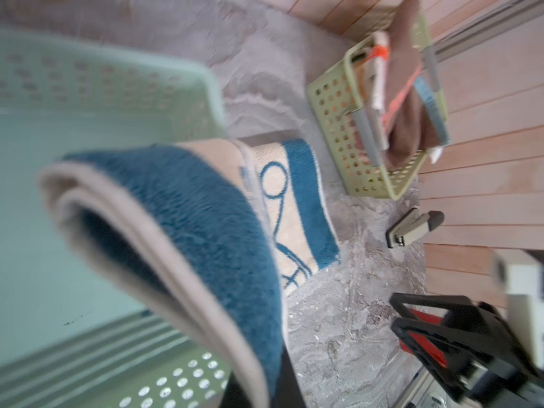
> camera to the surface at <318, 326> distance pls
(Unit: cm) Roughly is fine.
Roughly 36 cm.
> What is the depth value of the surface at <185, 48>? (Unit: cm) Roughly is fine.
25 cm from the camera.
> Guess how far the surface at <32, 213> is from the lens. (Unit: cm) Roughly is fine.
That's 17 cm.
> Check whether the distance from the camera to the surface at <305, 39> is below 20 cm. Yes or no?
No
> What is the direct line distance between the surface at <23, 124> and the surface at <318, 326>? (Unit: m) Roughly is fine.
approx 0.41 m
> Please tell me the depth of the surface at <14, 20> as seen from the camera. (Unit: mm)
Maybe 171 mm.
